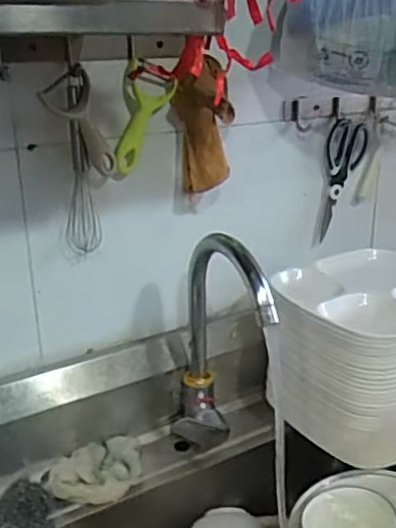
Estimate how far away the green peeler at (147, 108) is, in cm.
75.5
